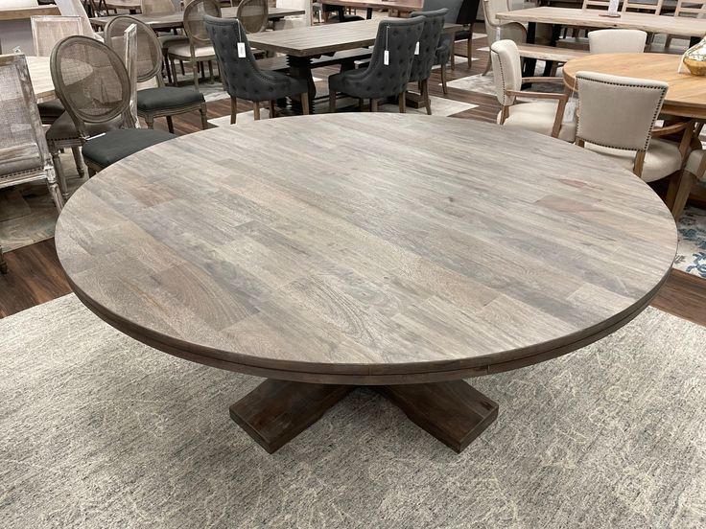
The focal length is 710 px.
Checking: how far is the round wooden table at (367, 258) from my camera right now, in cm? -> Roughly 221.9 centimetres.
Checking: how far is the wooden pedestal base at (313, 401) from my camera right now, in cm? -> Roughly 275.6 centimetres.
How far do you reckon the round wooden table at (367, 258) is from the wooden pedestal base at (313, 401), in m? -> About 0.794 metres apart.
